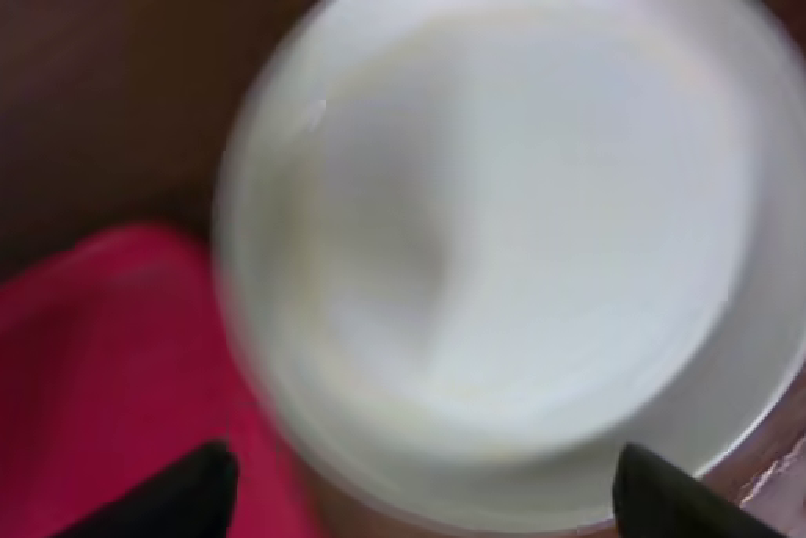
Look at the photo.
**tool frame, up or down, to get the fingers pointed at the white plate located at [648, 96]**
Move the gripper up.

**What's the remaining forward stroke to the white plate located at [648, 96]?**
About 0.107 m.

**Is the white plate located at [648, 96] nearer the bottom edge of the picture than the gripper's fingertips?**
No.

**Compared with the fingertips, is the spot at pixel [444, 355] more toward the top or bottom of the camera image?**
The spot at pixel [444, 355] is closer to the top edge than the fingertips.

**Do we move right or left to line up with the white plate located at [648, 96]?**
Pretty sure it's right.

